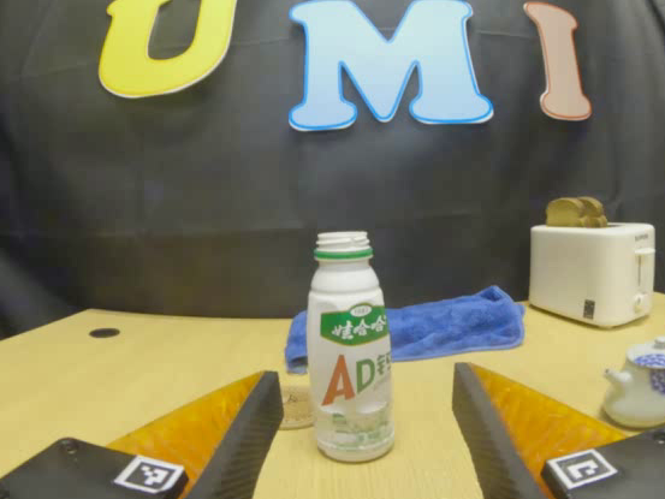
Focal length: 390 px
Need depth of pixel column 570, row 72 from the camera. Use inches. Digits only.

24.1

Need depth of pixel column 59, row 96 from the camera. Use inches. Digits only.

25.6

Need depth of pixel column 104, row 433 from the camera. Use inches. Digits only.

11.4

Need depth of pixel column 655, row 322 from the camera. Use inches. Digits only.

16.7

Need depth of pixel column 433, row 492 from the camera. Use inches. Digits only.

8.5

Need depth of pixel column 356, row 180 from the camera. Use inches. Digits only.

25.8

